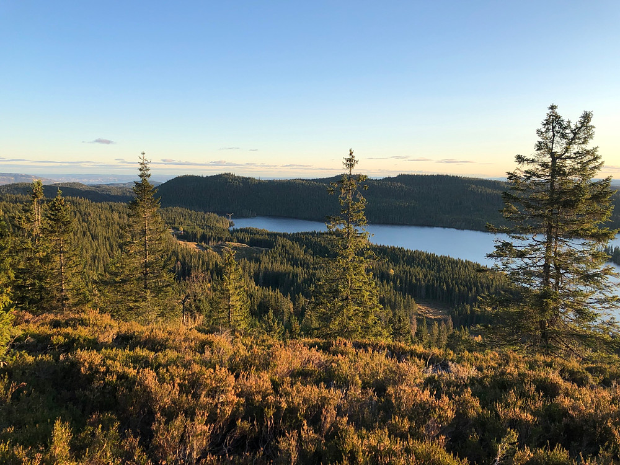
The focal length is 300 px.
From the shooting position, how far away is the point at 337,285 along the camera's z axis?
20.6m

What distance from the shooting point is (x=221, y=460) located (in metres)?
4.02

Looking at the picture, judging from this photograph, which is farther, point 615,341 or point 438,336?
point 438,336

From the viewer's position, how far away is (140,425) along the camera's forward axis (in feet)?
15.6

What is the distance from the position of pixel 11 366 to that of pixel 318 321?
16.7 m

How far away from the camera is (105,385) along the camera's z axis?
19.0 ft

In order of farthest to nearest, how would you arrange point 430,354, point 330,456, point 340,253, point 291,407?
point 340,253, point 430,354, point 291,407, point 330,456

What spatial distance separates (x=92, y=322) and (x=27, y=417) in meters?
6.75

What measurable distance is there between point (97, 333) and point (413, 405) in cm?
898

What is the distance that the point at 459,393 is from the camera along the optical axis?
6.45m

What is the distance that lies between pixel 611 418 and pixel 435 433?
328 cm

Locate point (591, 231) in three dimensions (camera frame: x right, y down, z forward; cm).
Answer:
(1209, -4, 1272)

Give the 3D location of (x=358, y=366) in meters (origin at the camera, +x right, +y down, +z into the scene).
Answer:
(1.24, 3.41, 7.53)

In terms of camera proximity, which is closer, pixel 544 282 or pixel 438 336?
pixel 544 282

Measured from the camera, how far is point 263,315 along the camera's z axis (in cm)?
6788

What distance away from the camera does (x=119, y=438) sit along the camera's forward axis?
4.34 meters

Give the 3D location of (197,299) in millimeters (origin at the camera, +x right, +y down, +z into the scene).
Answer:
(-17669, 10563, 46531)

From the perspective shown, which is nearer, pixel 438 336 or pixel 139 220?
pixel 139 220

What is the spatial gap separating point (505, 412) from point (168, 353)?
7.31 meters

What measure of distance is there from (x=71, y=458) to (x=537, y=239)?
58.3 feet

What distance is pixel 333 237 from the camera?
66.4 feet

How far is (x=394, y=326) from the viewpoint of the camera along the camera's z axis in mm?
49719

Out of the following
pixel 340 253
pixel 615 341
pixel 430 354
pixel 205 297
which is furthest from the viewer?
pixel 205 297
